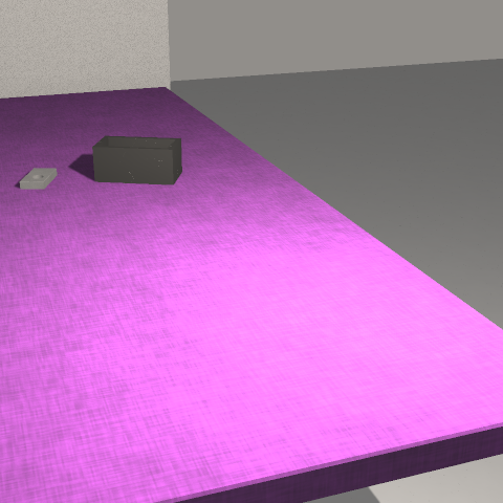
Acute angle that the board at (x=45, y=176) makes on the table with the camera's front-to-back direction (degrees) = 3 degrees
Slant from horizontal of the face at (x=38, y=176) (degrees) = 1 degree
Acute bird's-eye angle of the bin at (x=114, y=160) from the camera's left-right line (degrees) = 7 degrees
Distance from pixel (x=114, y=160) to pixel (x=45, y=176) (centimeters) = 10.2 cm
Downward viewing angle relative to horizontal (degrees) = 23 degrees
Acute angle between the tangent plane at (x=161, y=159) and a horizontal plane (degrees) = 90 degrees
